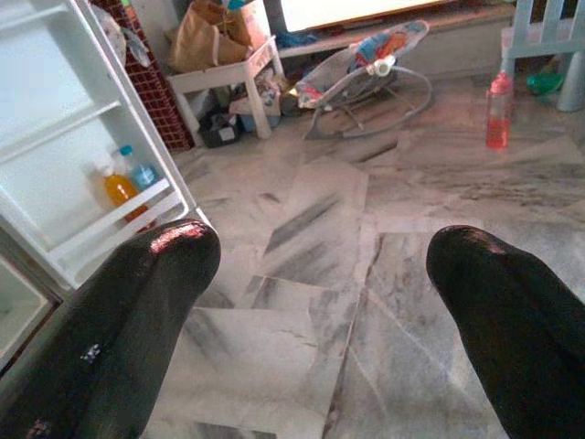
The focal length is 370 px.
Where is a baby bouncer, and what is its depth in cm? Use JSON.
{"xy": [360, 72], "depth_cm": 160.3}
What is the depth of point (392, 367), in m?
0.856
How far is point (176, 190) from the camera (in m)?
1.005
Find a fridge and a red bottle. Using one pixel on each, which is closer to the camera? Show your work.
Fridge: at (71, 107), depth: about 85.2 cm
Red bottle: at (500, 93), depth: about 127.6 cm
Comparison: 85.2 < 127.6
Closer to the camera: fridge
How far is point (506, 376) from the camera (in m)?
0.073
